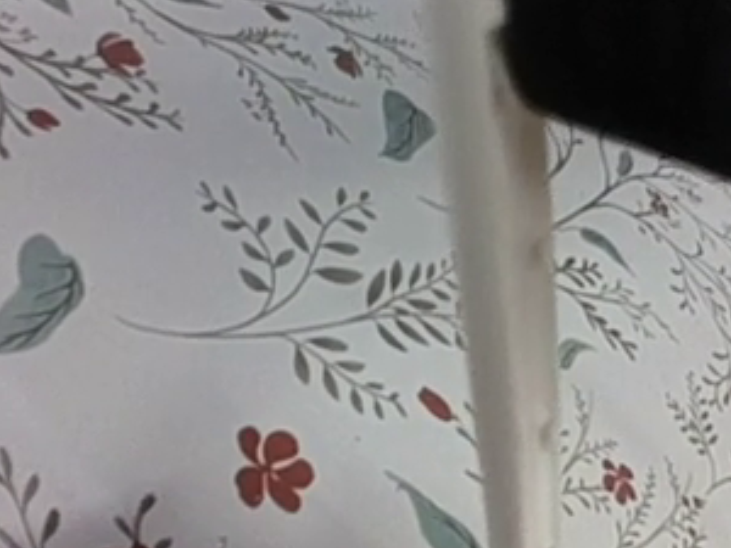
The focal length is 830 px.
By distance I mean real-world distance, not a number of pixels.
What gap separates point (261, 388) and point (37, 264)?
4.6 cm

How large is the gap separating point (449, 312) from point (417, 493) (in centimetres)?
5.2

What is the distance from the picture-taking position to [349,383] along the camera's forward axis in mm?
166

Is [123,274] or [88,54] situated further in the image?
[88,54]

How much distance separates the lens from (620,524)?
0.641 ft

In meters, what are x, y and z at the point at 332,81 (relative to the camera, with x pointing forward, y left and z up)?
(0.222, 0.010, 0.052)

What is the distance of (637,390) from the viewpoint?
23.7cm

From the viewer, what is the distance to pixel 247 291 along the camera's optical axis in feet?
0.53

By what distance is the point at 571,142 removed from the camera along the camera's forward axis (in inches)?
12.01

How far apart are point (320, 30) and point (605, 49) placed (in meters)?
0.20

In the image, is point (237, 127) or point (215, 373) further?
point (237, 127)

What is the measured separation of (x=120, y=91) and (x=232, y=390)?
0.222ft

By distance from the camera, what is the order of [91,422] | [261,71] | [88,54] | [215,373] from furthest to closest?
[261,71], [88,54], [215,373], [91,422]

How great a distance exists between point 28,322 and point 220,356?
0.120ft

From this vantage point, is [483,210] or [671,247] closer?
[483,210]

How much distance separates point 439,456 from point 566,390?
0.190ft

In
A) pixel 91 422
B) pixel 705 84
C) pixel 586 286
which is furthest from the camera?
pixel 586 286

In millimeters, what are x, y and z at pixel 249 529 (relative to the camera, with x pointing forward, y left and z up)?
(133, 20, -42)

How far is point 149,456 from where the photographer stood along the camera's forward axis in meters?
0.13

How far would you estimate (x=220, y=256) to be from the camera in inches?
6.40

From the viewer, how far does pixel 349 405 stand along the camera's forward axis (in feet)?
0.53

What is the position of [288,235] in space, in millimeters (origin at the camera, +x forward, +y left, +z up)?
(178, 16, 8)

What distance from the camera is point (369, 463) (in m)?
0.16
